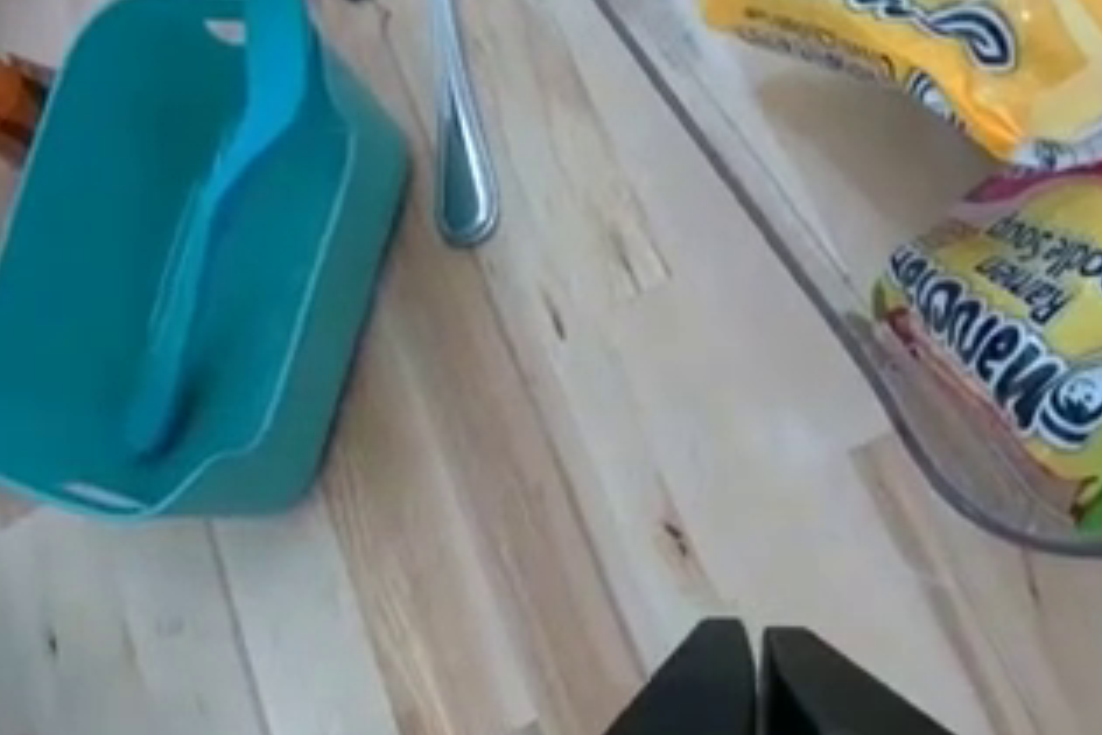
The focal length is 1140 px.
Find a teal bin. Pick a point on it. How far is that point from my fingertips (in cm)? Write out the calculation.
Where the fingertips would meet: at (760, 668), depth ~ 10.9 cm
Teal bin: at (148, 92), depth ~ 36.6 cm
Ahead = object depth - fingertip depth = 36.6 - 10.9 = 25.7 cm
Right of the fingertips ~ -17.3 cm
Down from the fingertips ~ -14.3 cm
Total distance = sqrt(ahead**2 + right**2 + down**2) = sqrt(25.7**2 + (-17.3)**2 + (-14.3)**2) = 34.1 cm
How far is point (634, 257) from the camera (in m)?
0.331
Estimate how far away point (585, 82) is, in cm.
34.9
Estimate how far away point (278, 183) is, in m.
0.369
